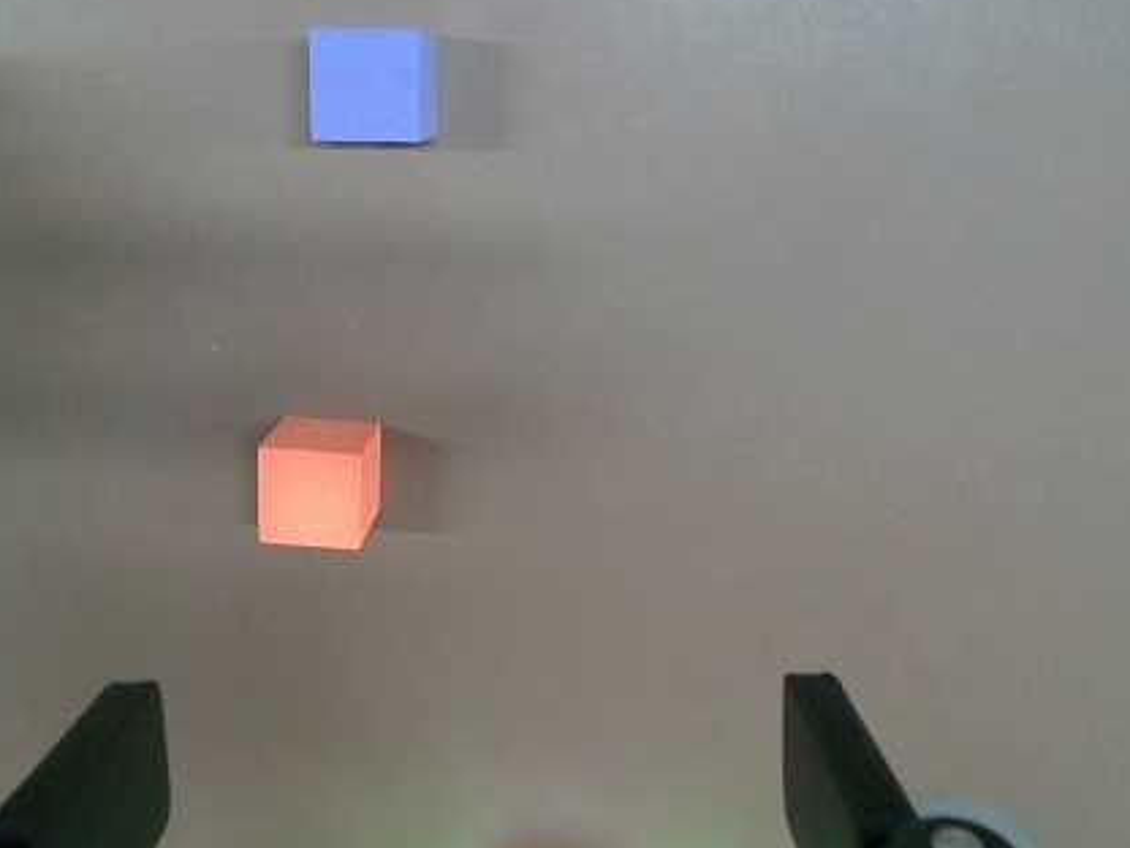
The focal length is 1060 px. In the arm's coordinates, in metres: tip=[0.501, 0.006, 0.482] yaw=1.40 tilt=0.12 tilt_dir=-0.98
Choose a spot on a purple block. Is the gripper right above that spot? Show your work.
Purple block: at (370, 85)
Spot straight below the gripper: (589, 250)
Offset right in the picture ≈ -0.114 m
Offset up in the picture ≈ 0.098 m
Picture right, in the arm's axes = (cos(yaw), sin(yaw)) = (cos(1.40), sin(1.40)) = (0.170, 0.985)
Picture up, in the arm's axes = (-sin(yaw), cos(yaw)) = (-0.985, 0.170)
Move = offset right × picture right + offset up × picture up = -0.114 × (0.170, 0.985) + 0.098 × (-0.985, 0.170) = (-0.116, -0.096) m
New position = tip + move = (0.501, 0.006) + (-0.116, -0.096) = (0.385, -0.090) m
Distance to move = √((-0.116)² + (-0.096)²) = 0.151 m
Lined up (within 0.02 m)? 0.151 ≥ 0.02, so no
